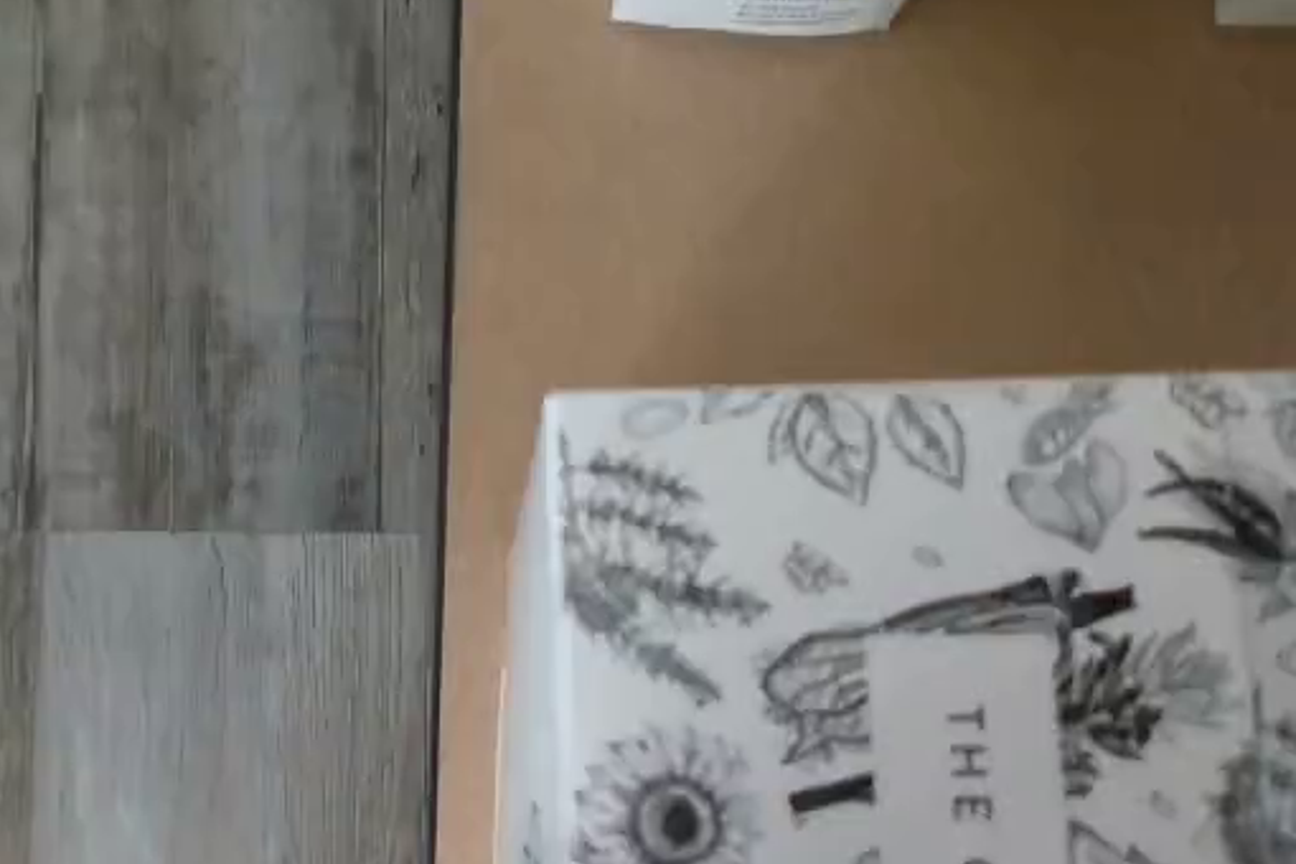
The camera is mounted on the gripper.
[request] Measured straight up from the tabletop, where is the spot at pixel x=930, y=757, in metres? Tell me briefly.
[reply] Its height is 0.185 m.
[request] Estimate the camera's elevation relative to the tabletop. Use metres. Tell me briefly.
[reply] The camera is at 0.307 m.
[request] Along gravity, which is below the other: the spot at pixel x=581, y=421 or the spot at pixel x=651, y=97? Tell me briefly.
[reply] The spot at pixel x=651, y=97 is lower.
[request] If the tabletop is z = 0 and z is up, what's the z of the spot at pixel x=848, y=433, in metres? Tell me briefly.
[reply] Its height is 0.184 m.
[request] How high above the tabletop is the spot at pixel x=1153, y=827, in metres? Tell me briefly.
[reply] It's 0.186 m up.
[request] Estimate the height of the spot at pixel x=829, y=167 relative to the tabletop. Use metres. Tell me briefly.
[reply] Its height is 0.000 m.
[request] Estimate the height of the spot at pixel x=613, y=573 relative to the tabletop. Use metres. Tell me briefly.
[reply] It's 0.182 m up.
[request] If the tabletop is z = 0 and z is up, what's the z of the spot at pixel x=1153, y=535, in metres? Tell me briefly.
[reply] It's 0.185 m up.
